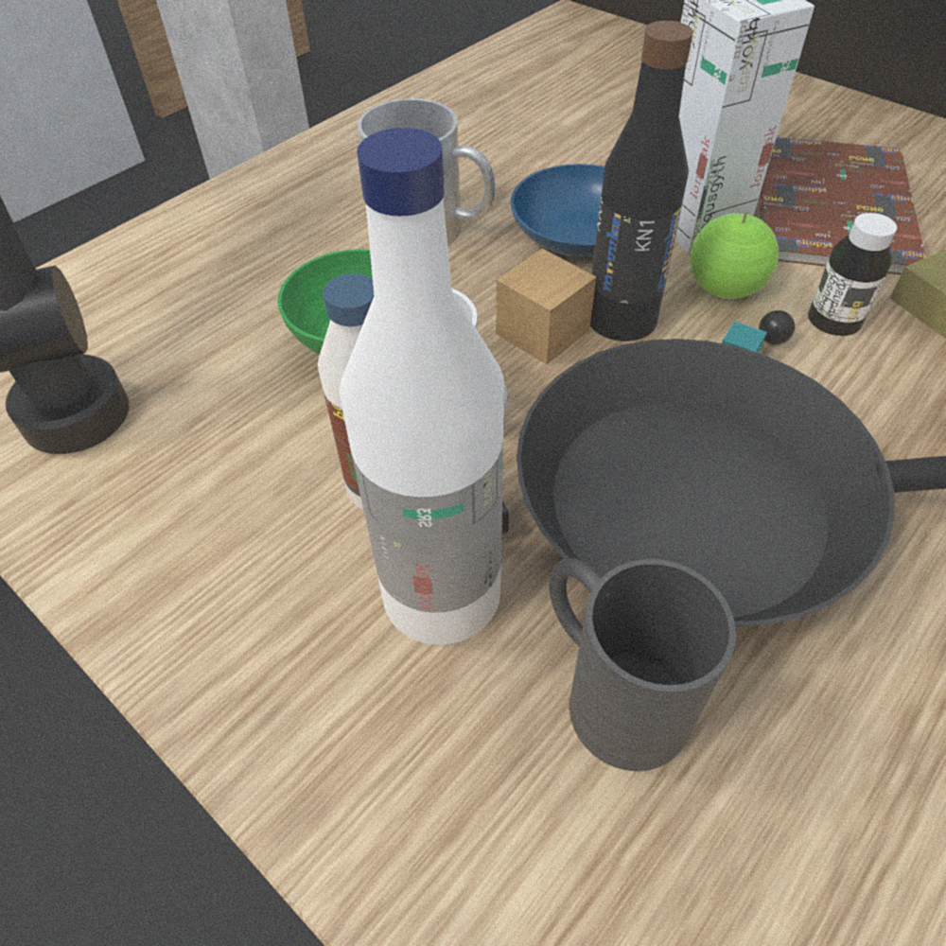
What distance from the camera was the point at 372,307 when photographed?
32.8 cm

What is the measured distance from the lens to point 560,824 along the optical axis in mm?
420

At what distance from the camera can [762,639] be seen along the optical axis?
48.5cm

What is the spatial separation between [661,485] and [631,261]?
0.17 meters

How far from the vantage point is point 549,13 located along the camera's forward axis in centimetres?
107.7

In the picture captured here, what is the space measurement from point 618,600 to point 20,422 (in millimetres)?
440

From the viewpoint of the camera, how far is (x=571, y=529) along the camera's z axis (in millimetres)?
535

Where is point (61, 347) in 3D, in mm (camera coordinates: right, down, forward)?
(-277, -84, 531)

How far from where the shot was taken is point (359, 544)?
53.5cm

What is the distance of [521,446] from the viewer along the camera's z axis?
52.8 cm

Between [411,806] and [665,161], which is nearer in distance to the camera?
[411,806]

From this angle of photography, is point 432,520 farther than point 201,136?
No

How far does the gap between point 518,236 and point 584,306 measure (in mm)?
156

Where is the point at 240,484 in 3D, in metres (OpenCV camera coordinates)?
(-0.167, 0.009, 0.569)

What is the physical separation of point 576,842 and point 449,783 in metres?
0.07

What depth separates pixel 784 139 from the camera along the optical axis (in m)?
0.83

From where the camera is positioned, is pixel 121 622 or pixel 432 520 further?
pixel 121 622
